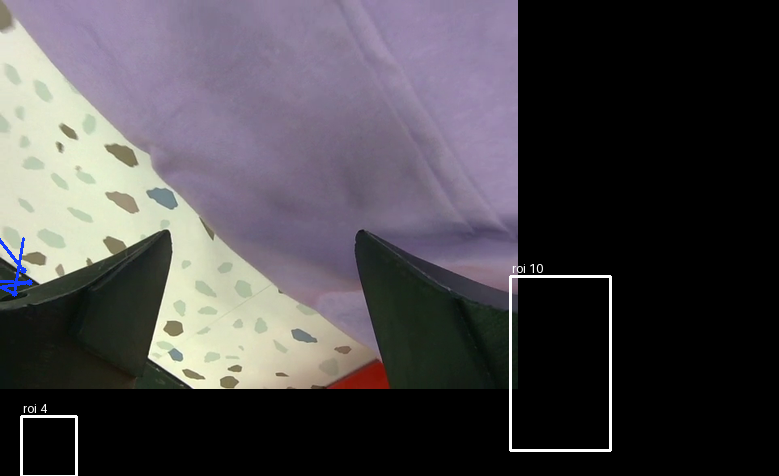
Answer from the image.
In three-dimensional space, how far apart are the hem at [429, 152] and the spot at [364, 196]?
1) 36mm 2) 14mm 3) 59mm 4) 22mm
1)
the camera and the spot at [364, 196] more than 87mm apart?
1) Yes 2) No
1)
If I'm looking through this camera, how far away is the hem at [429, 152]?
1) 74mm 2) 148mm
2)
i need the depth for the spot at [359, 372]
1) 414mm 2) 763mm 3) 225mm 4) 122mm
3)
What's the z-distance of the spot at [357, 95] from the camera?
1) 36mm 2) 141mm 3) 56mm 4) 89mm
2)
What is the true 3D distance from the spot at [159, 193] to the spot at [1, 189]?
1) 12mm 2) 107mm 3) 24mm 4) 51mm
2)
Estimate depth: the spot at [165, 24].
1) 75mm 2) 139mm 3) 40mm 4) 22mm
2)
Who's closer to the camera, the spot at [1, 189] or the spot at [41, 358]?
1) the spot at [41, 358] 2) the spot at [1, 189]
1)
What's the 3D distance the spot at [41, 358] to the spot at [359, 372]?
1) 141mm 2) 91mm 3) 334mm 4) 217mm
4)
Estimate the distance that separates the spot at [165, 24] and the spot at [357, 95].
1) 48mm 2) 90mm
2)
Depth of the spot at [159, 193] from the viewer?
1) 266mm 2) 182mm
2)
